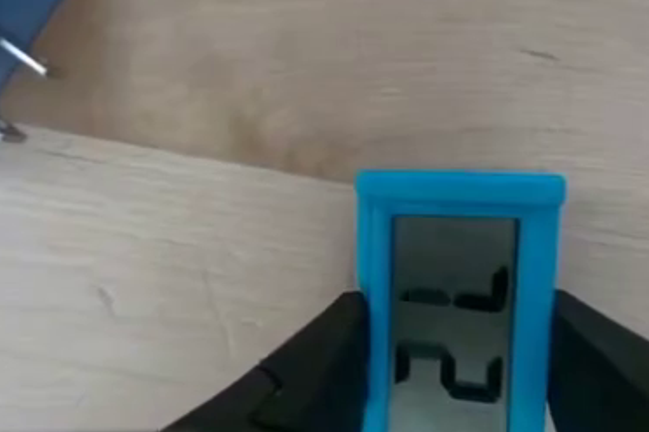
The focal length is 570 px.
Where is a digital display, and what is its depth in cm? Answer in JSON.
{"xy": [453, 291], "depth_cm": 10.3}
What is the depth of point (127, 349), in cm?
11.3
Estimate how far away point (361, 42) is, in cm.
10.6
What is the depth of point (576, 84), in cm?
10.6
